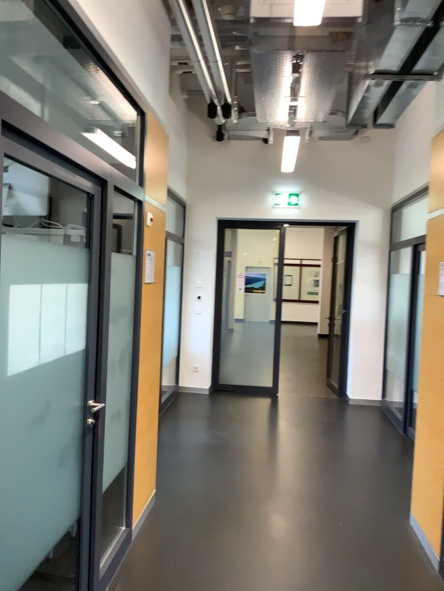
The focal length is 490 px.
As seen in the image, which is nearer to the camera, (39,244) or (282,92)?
(39,244)

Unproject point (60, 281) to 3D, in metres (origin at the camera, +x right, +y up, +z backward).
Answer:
(-0.62, 0.03, -1.91)

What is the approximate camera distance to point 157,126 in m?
3.14

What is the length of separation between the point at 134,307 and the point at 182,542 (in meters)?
1.46

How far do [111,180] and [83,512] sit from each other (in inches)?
60.9

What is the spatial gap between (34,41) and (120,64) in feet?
5.05

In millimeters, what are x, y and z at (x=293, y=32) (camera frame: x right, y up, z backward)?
(436, 1545, -2963)

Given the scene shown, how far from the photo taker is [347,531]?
10.5 feet

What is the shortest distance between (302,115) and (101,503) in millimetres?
3865

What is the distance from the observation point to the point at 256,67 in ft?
12.3

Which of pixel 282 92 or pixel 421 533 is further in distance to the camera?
pixel 282 92

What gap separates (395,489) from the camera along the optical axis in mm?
3842

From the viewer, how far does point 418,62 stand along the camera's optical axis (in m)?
3.11

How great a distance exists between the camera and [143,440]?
3.05 metres

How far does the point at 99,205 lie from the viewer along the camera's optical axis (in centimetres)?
226

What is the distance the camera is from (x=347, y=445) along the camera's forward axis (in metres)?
4.79

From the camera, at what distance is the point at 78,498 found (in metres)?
2.23

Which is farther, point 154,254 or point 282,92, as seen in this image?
point 282,92

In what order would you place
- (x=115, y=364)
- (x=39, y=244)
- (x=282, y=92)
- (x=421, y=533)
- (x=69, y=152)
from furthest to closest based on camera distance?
1. (x=282, y=92)
2. (x=421, y=533)
3. (x=115, y=364)
4. (x=69, y=152)
5. (x=39, y=244)

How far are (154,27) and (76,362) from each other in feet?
7.07

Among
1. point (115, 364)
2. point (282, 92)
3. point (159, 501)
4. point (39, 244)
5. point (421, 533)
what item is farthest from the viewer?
point (282, 92)

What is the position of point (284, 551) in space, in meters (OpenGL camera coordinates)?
(0.38, -1.57, -2.94)

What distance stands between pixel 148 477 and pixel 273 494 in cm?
105
